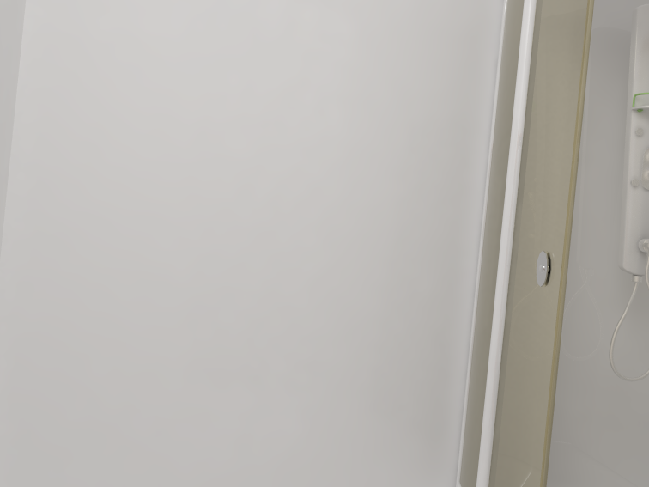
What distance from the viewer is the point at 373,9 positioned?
9.06 ft

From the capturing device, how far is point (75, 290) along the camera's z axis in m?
2.65

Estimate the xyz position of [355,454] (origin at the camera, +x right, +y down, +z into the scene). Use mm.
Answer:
(114, 773, 2807)

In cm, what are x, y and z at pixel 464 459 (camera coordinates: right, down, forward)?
(50, 76, 273)

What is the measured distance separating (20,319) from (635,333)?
2.26 meters

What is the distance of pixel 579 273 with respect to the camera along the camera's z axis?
2879mm

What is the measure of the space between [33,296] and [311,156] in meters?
1.09

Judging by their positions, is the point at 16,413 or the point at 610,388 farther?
the point at 610,388

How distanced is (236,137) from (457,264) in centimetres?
94

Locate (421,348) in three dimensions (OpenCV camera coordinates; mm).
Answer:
(360, 387, 2828)

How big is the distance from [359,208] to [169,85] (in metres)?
0.81

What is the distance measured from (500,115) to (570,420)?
118 centimetres

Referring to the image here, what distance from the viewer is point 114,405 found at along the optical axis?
2.68 meters

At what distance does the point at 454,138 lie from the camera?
2.82 metres

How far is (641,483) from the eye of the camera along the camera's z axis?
9.65 feet

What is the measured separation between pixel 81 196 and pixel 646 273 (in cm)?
198

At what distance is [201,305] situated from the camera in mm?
2712

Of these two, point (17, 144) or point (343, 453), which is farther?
point (343, 453)

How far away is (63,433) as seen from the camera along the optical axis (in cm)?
266

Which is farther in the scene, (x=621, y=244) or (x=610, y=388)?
(x=610, y=388)

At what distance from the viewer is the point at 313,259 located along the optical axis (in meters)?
2.76
